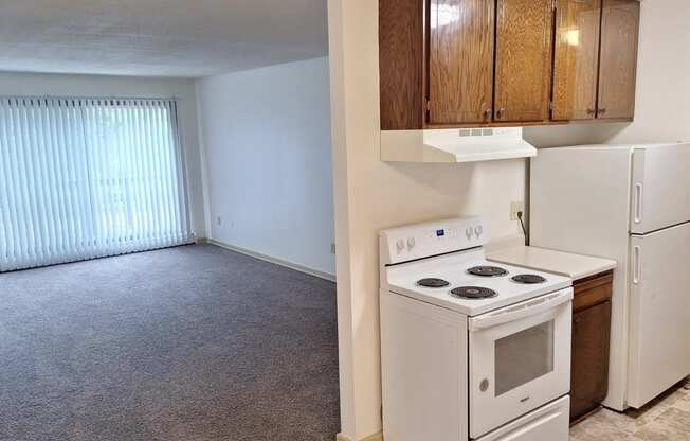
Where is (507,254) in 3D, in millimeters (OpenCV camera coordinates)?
(945, 200, 3232)

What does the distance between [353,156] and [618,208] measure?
59.1 inches

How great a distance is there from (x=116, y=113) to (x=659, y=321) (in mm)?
6560

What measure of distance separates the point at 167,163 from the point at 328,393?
520 cm

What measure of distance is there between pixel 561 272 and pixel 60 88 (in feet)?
21.0

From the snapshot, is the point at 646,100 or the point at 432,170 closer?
the point at 432,170

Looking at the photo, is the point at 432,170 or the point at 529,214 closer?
the point at 432,170

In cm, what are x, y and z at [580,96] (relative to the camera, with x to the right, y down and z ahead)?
(133, -70, 314)

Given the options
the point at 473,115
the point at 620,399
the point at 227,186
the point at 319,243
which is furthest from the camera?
the point at 227,186

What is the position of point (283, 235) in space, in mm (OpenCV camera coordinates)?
(-736, 183, 6609)

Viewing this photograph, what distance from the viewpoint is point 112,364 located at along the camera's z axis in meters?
3.96

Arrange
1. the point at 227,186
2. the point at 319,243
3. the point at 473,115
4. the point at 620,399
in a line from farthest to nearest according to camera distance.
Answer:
the point at 227,186, the point at 319,243, the point at 620,399, the point at 473,115

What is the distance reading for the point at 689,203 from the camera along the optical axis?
3.20 meters

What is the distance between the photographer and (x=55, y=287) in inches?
235

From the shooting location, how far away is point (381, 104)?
2.60 meters

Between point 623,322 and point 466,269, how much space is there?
0.97m

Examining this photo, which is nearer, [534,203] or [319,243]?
[534,203]

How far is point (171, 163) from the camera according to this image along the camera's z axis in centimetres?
773

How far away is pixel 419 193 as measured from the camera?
2854 millimetres

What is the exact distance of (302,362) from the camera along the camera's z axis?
3902mm

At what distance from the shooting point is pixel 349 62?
2.48 meters

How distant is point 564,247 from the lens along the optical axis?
328cm

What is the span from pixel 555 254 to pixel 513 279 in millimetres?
699
